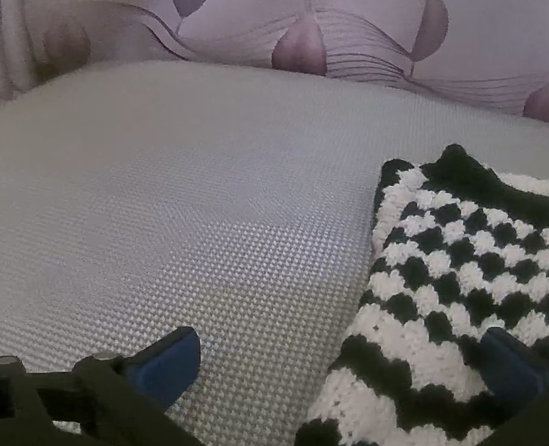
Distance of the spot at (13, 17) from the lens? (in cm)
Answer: about 43.9 cm
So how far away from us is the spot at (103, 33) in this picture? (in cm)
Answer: about 48.0 cm
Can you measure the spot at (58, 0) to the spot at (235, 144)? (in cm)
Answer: about 31.2 cm
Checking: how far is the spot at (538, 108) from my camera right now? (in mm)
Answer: about 379 mm
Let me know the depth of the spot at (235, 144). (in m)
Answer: about 0.314 m
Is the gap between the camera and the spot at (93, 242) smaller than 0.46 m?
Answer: yes
